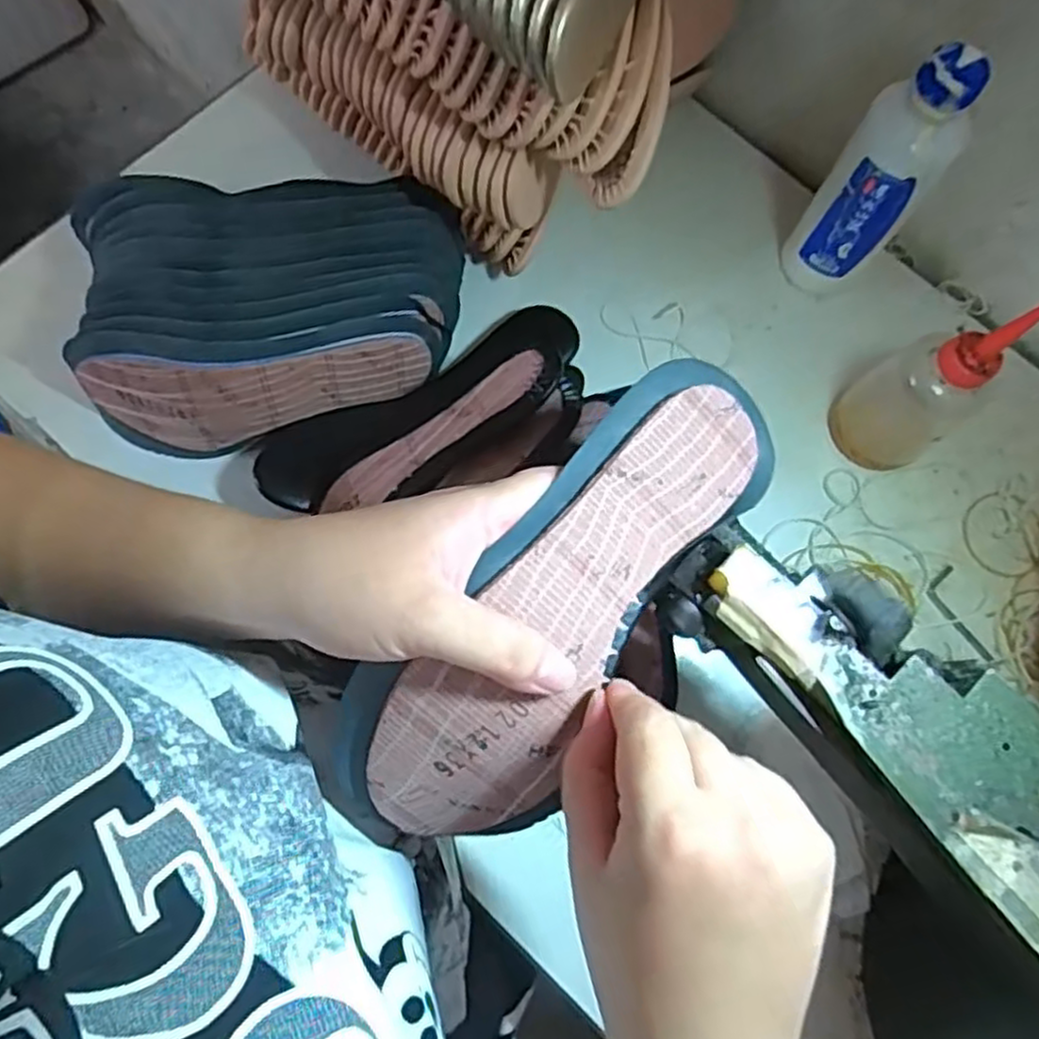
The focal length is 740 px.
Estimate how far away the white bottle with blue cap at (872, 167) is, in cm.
45.4
